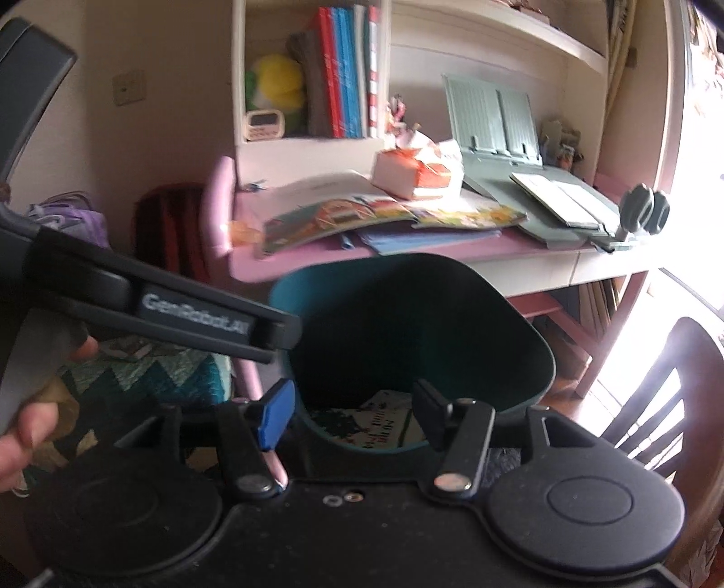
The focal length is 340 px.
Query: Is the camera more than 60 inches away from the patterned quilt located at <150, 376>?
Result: no
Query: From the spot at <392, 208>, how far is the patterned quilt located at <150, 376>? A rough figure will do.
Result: Straight line: 26 inches.
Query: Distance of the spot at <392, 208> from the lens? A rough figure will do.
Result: Looks like 17 inches.
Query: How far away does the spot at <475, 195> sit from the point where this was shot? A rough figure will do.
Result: 22 inches from the camera.
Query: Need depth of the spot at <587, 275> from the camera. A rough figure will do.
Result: Close to 22 inches.
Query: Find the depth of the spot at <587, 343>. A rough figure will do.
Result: Somewhere near 42 inches.
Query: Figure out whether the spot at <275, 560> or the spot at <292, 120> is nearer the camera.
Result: The nearer one is the spot at <275, 560>.
